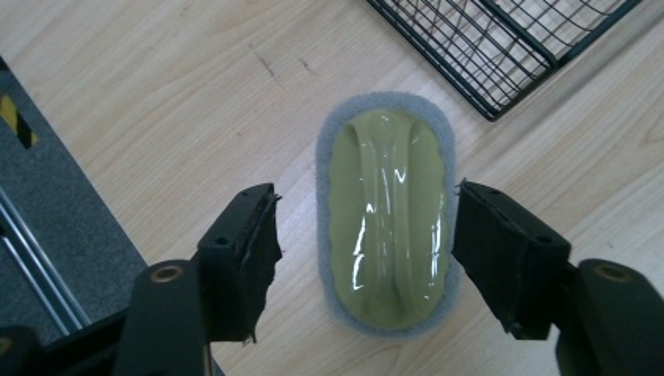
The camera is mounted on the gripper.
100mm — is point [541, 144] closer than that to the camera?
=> Nope.
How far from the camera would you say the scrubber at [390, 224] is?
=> 172mm.
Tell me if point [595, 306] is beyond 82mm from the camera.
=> Nope.
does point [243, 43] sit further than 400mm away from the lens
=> Nope.
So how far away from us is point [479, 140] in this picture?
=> 202mm.
